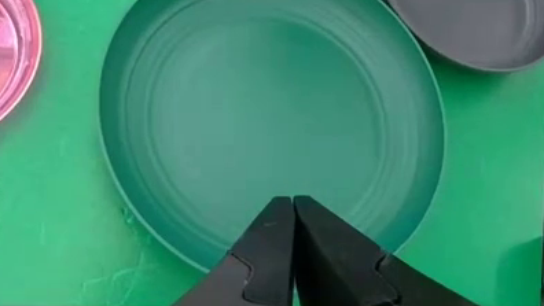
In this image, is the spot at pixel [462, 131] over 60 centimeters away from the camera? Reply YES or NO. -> NO
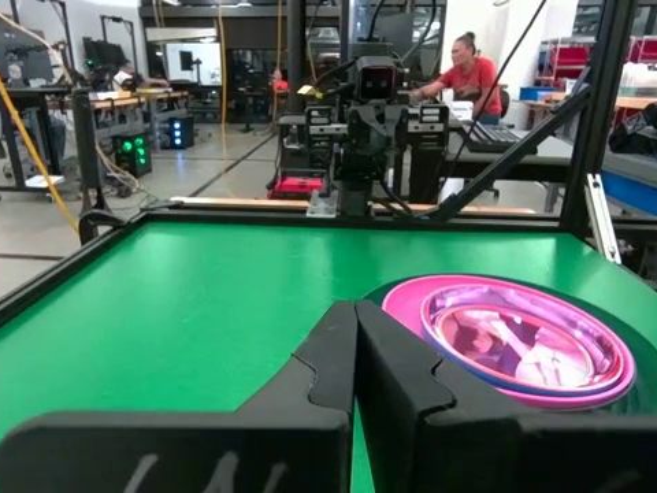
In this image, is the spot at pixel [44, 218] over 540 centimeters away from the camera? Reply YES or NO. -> NO
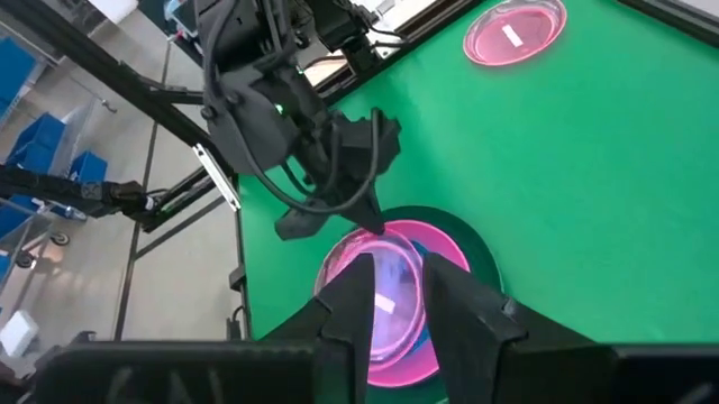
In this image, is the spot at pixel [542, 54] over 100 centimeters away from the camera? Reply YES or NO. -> NO
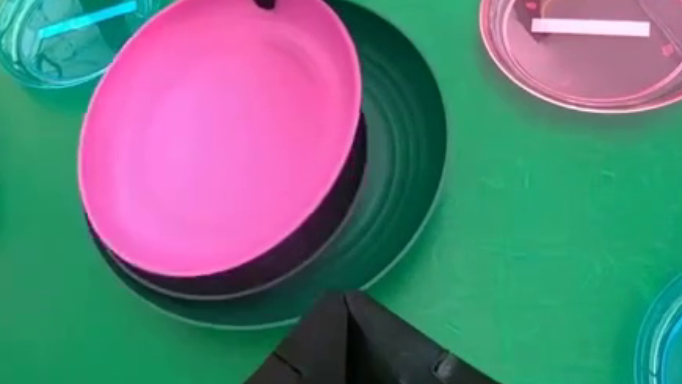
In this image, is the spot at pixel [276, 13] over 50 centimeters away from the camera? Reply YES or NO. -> NO
